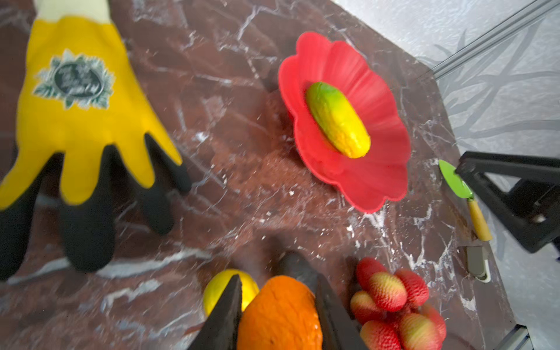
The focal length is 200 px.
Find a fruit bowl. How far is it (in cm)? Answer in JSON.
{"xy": [370, 179], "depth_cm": 31.5}
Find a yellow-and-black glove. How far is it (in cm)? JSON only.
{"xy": [86, 115], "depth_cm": 14.3}
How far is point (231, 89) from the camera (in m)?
0.249
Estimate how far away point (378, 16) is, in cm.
51.7
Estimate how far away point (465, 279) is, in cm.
41.3
